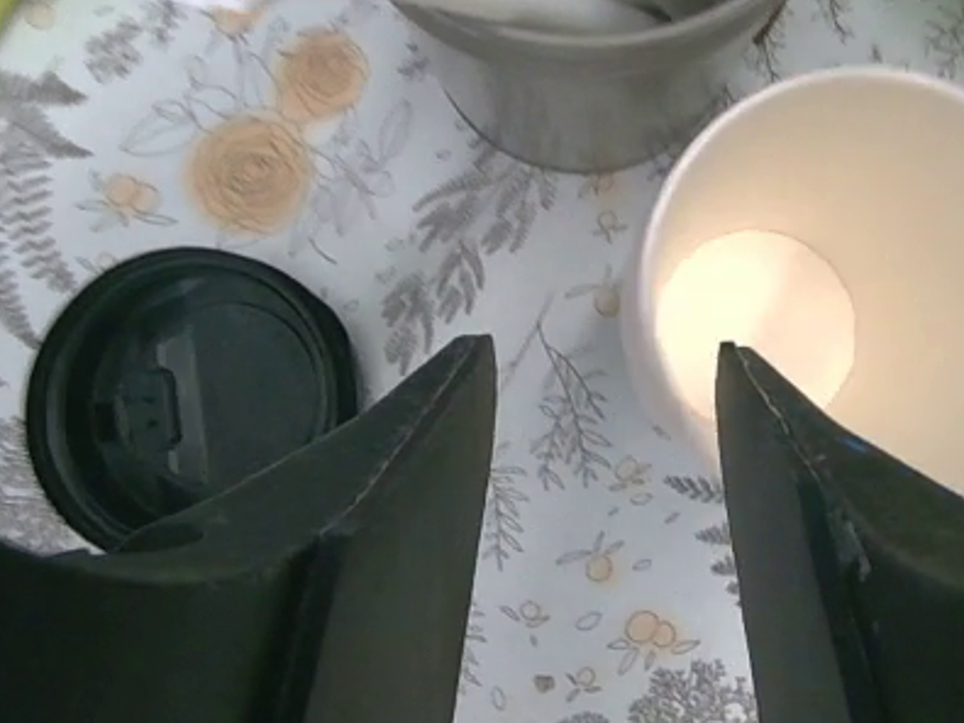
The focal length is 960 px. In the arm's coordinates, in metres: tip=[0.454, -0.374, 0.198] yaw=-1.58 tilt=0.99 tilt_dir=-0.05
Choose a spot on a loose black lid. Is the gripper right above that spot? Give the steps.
Loose black lid: at (189, 394)
Where the gripper would land: (582, 358)
Gap right in the picture: about -0.119 m
Gap up in the picture: about -0.010 m
Picture right, in the arm's axes = (cos(yaw), sin(yaw)) = (cos(-1.58), sin(-1.58)) = (-0.009, -1.000)
Picture up, in the arm's axes = (-sin(yaw), cos(yaw)) = (1.000, -0.009)
Move = gap right * picture right + gap up * picture up = -0.119 * (-0.009, -1.000) + (-0.010) * (1.000, -0.009) = (-0.009, 0.119) m
Goal = tip + move = (0.454, -0.374) + (-0.009, 0.119) = (0.445, -0.255) m
Length of the move = sqrt((-0.009)^2 + 0.119^2) = 0.119 m
Lined up (within 0.02 m)? 0.119 >= 0.02, so no
